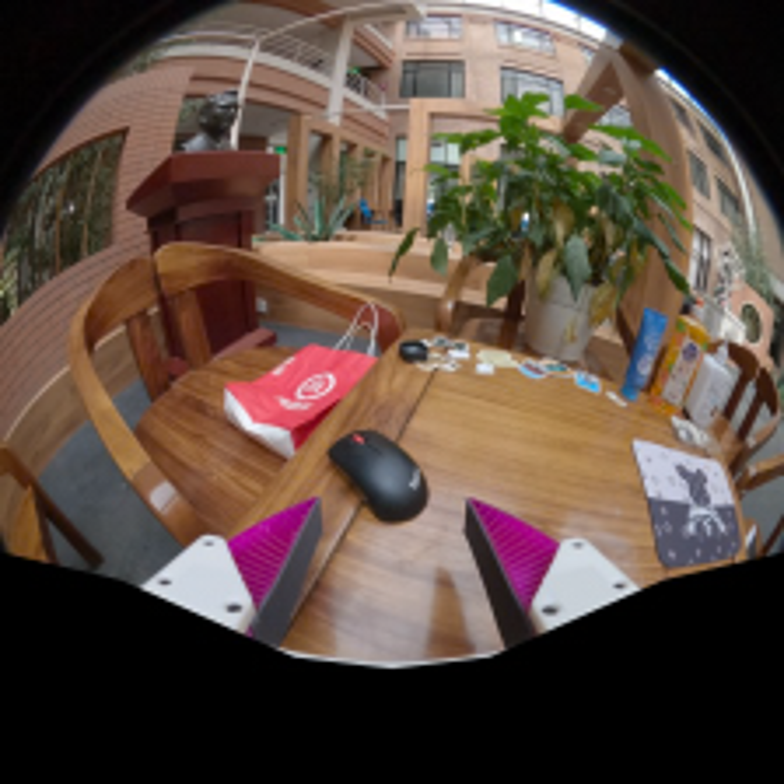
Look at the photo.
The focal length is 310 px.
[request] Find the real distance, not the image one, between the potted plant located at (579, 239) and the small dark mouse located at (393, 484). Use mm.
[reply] ~698 mm
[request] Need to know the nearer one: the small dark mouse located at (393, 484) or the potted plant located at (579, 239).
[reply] Pretty sure it's the small dark mouse.
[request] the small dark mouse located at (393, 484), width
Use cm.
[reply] 4.7 cm or so.
